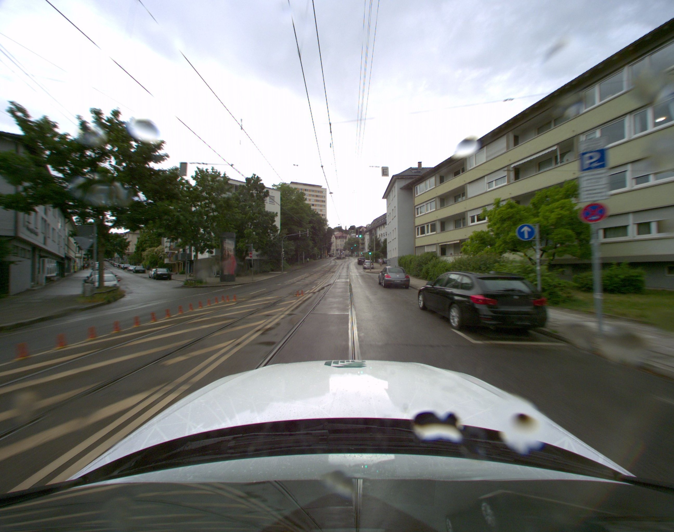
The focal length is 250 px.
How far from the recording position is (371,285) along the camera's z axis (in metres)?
18.5

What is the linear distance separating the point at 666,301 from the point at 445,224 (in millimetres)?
22288

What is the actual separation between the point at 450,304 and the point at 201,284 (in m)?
23.4

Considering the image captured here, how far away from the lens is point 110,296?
13712mm

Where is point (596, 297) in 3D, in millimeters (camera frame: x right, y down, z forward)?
(10058, 1266, 9956)

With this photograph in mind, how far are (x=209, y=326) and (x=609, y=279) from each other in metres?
16.3

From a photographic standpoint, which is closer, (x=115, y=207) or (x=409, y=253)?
(x=115, y=207)

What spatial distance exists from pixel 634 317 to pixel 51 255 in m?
47.8

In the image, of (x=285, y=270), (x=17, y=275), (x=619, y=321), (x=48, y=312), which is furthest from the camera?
(x=285, y=270)

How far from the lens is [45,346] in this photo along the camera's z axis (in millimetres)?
5185

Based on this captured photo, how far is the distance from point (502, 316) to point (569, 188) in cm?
1428

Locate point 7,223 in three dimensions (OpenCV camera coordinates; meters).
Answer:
(-20.41, -2.46, 15.39)

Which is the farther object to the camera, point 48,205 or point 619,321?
point 48,205

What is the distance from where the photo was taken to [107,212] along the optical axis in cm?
1451

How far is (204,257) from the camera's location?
37747mm

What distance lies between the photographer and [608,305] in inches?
320

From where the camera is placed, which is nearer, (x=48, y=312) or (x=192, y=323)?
(x=192, y=323)

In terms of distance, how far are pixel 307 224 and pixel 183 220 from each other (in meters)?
36.9

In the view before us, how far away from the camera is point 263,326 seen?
6.67 m

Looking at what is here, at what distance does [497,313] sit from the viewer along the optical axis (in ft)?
17.5

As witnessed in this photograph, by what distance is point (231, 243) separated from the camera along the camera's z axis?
81.7 feet

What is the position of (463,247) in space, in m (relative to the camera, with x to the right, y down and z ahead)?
(8.27, -1.16, 17.13)

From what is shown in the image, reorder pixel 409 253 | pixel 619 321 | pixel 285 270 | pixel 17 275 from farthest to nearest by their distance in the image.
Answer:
pixel 285 270 → pixel 409 253 → pixel 17 275 → pixel 619 321
